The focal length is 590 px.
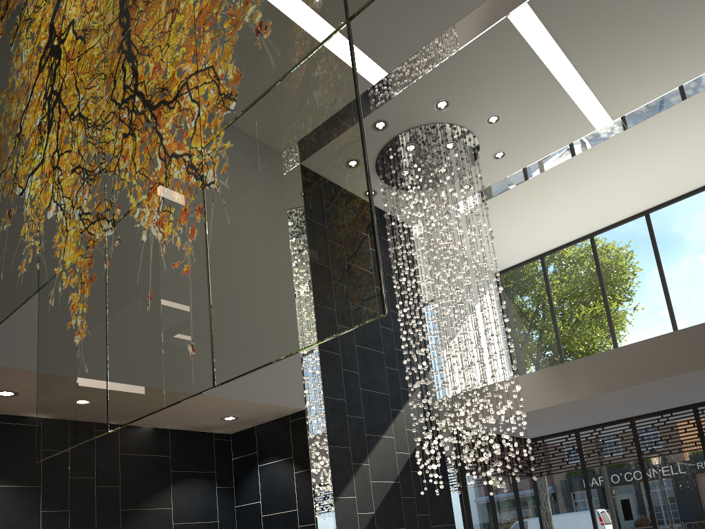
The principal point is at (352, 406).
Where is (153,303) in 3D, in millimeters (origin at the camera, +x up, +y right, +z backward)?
(248, -476, -1419)

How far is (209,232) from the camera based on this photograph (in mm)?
1289

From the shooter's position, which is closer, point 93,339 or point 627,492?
point 93,339

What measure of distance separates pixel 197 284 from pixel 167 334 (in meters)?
0.15

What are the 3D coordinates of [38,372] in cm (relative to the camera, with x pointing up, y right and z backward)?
(11, -98, -184)

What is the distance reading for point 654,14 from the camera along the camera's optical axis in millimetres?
5677

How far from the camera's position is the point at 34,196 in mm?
2031

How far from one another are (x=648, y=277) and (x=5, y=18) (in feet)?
29.6

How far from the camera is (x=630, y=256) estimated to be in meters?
9.38

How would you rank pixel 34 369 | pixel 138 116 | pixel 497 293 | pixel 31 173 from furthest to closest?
pixel 497 293
pixel 34 369
pixel 31 173
pixel 138 116

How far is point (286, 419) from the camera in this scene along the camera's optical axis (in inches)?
256

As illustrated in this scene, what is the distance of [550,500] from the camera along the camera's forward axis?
9823mm

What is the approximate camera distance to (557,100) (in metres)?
6.67

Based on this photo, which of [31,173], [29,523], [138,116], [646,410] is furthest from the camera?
[646,410]

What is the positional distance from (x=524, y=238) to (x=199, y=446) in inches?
250

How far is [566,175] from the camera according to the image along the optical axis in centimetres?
812

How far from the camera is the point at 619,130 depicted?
24.0 feet

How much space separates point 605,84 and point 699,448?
5.06 metres

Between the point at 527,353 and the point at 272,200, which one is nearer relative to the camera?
the point at 272,200

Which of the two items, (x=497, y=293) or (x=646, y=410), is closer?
(x=497, y=293)

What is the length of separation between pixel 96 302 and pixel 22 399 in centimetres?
390

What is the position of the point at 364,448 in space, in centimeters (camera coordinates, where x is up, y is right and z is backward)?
(-48, 14, -691)

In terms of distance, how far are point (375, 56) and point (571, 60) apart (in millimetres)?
2056
